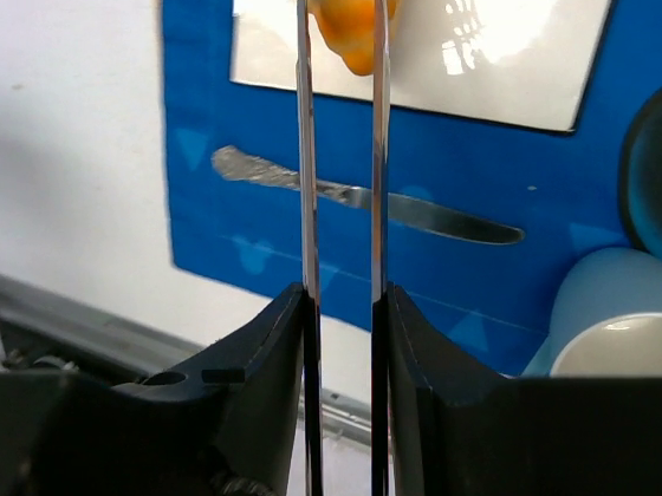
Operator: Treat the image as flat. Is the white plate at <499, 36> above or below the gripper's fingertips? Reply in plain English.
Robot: The white plate at <499, 36> appears above the gripper's fingertips in the image.
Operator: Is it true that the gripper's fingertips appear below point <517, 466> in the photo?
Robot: No.
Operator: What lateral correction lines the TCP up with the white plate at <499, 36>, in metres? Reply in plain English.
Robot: Measured left/right from the fingertips, the white plate at <499, 36> sits 0.076 metres right.
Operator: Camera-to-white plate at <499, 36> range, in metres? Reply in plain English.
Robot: The depth of the white plate at <499, 36> is 0.246 metres.
